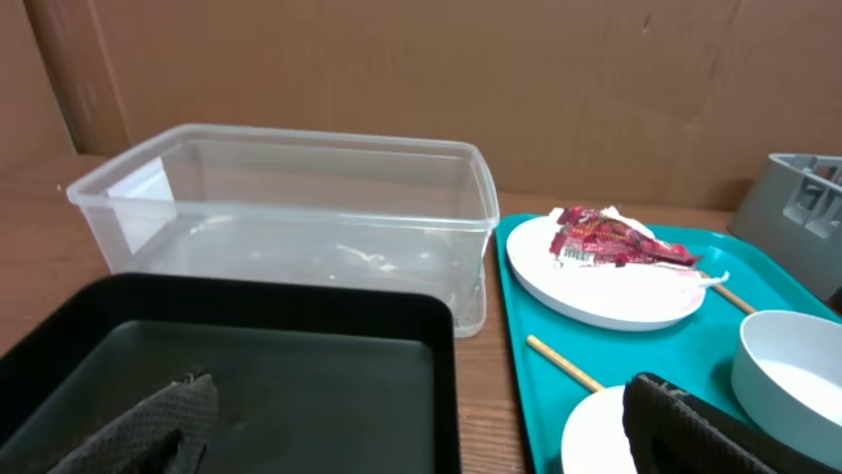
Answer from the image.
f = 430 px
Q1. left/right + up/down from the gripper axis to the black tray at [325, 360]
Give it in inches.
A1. 2.8 inches to the left and 5.8 inches down

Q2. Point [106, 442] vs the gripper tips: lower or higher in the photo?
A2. lower

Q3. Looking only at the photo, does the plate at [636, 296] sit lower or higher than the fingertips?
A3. higher

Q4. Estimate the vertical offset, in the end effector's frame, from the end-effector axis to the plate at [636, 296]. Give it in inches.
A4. 5.9 inches down

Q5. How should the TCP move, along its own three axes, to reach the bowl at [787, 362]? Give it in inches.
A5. 11.2 inches to the right, 6.3 inches down and 7.2 inches forward

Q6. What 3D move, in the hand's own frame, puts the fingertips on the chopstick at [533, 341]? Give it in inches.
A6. 3.5 inches to the right, 6.0 inches down and 7.9 inches forward

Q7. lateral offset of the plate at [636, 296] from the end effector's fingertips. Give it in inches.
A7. 7.8 inches to the right

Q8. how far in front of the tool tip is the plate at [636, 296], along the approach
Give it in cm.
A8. about 26.0 centimeters

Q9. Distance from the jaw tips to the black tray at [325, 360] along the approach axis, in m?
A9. about 0.175 meters

